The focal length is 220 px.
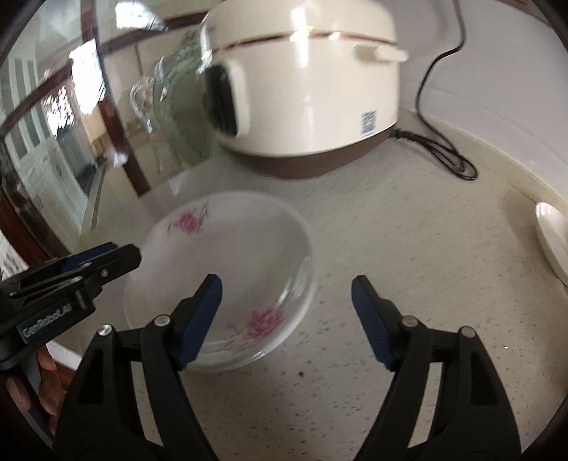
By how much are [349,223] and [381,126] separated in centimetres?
13.7

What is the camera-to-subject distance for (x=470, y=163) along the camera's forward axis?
24.8cm

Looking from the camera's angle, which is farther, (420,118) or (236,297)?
(420,118)

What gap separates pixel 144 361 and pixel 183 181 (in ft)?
0.895

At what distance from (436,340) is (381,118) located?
9.53 inches

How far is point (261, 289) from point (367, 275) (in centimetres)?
8.1

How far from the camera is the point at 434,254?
6.35 inches

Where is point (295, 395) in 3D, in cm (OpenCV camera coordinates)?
(0.5, 10.5, 10.2)

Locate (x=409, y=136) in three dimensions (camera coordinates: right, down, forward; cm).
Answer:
(18.4, -12.8, 27.5)

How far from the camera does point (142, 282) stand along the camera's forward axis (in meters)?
0.136

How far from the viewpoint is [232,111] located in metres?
0.189

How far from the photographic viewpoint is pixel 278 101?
0.176 m

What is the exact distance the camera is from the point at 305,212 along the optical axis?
21.4 centimetres

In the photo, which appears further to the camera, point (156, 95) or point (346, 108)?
point (156, 95)

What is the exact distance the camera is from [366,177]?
9.74 inches

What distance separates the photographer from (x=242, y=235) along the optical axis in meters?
0.177

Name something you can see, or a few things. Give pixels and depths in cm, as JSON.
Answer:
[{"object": "cream rice cooker", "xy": [302, 89], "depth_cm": 16.7}]

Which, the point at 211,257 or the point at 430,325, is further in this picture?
the point at 211,257
